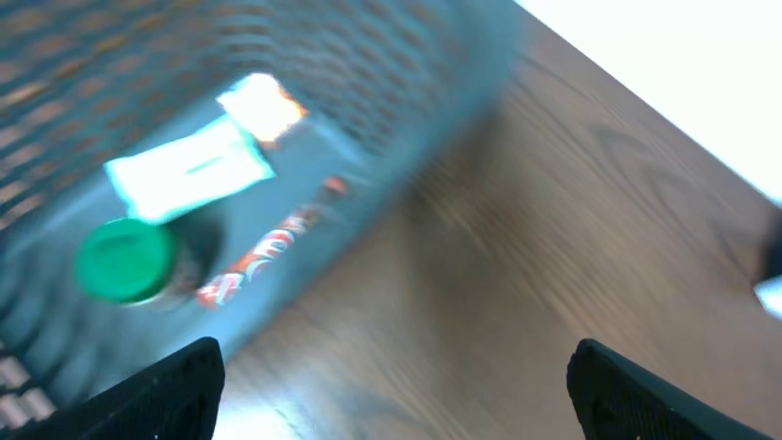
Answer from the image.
If y counts upward from the bottom of the image, does max(y of the packet at x=190, y=170, y of the green cap at x=122, y=259) equal the y of the packet at x=190, y=170? Answer: yes
Because of the green cap at x=122, y=259, which side of the frame is the safe lane, left or right? Answer: right
If the picture were flipped upside down, would the green cap at x=122, y=259 be above the packet at x=190, y=170? Answer: yes
If the green cap at x=122, y=259 must leave the photo by the nearest side, which way does it travel, left or right? Answer: left
